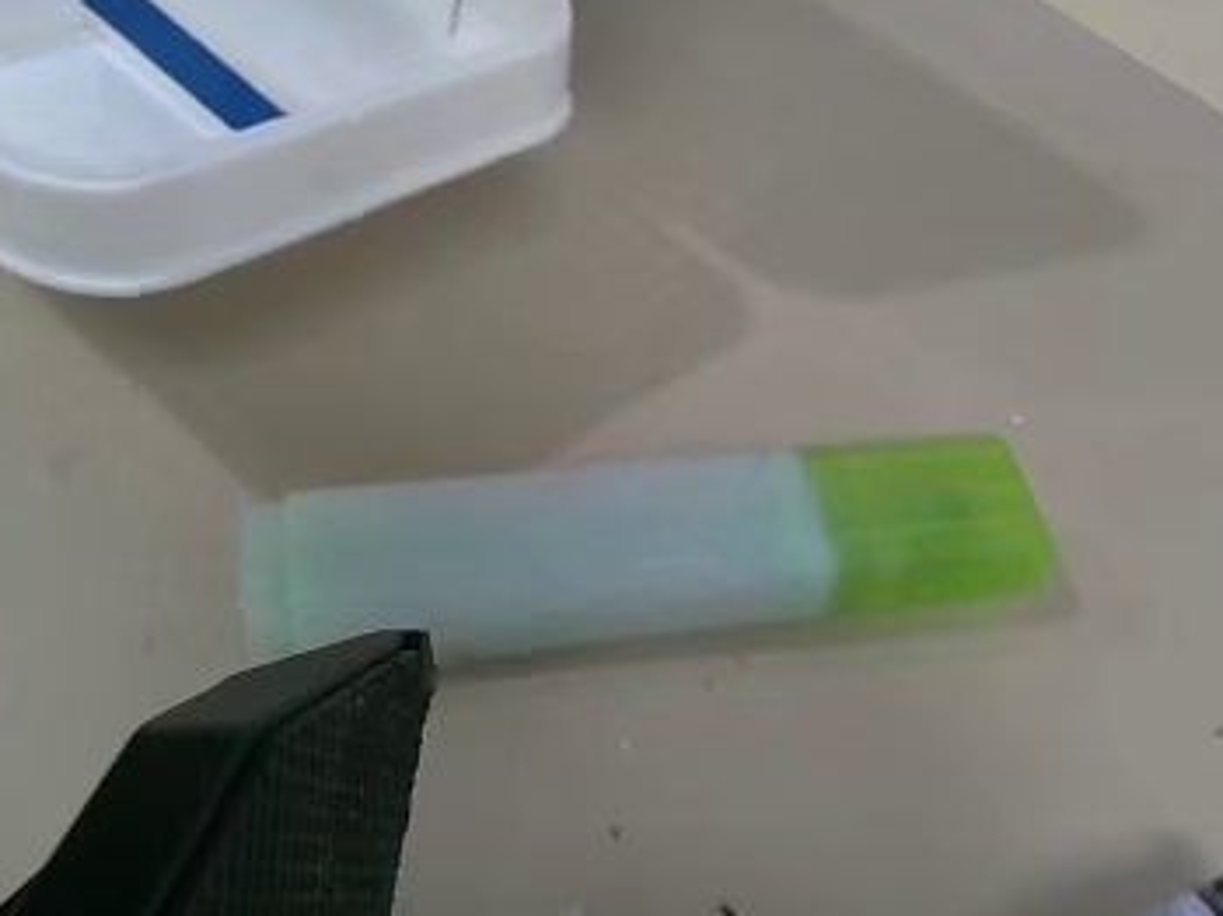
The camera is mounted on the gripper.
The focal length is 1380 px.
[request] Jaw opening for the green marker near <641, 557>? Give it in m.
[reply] Approx. 0.025 m.
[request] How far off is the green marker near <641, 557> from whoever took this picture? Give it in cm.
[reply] Approx. 18.0 cm.
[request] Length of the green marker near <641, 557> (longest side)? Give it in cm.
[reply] Approx. 10.8 cm.
